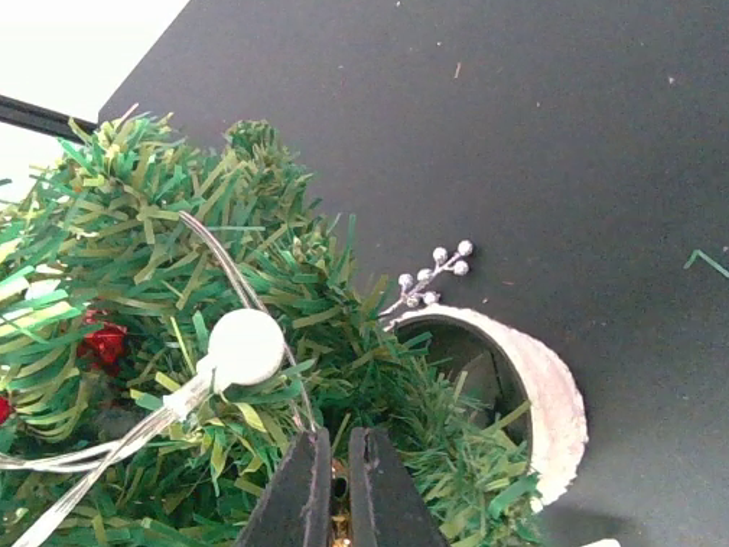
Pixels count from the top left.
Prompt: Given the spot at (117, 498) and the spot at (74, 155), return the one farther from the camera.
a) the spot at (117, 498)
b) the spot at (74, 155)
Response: b) the spot at (74, 155)

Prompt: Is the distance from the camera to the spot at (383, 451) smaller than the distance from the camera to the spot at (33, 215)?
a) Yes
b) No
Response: a) Yes

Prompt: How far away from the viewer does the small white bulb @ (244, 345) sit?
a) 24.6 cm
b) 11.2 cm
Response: b) 11.2 cm

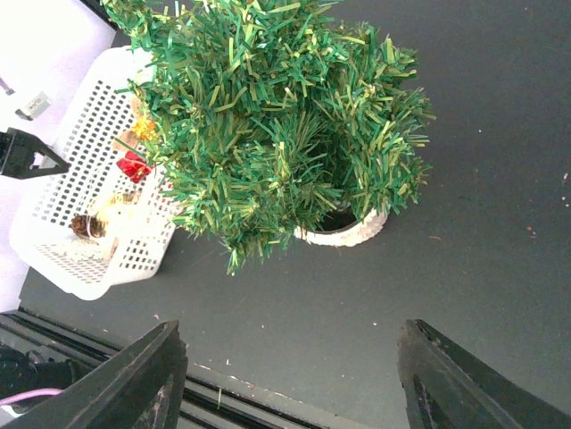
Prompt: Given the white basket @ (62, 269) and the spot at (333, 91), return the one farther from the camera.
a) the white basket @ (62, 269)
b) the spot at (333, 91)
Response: a) the white basket @ (62, 269)

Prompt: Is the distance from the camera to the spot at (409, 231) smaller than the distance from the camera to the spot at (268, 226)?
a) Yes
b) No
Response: b) No

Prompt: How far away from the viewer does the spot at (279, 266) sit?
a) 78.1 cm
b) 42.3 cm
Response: b) 42.3 cm

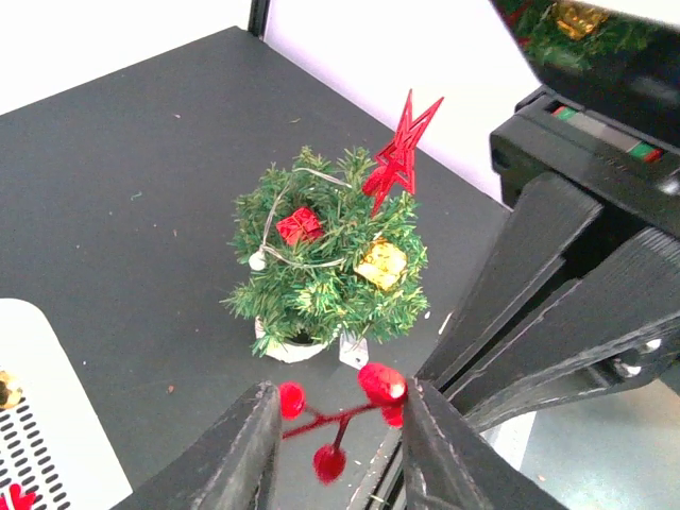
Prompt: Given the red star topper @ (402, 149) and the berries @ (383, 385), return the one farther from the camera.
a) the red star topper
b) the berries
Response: a) the red star topper

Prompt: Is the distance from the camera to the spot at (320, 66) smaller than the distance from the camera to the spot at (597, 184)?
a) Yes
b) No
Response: b) No

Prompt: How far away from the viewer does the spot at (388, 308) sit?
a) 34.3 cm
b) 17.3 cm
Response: a) 34.3 cm

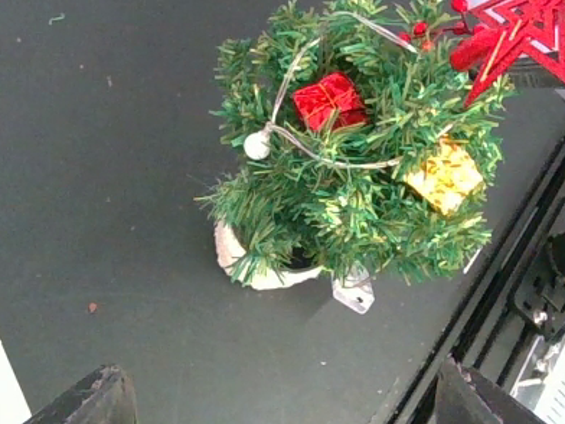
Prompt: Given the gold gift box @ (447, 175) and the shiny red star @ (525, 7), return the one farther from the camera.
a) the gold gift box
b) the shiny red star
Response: a) the gold gift box

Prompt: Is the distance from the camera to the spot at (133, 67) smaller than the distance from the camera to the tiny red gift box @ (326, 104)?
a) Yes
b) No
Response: b) No

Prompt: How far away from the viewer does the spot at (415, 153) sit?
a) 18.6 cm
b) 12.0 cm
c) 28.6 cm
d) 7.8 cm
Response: c) 28.6 cm

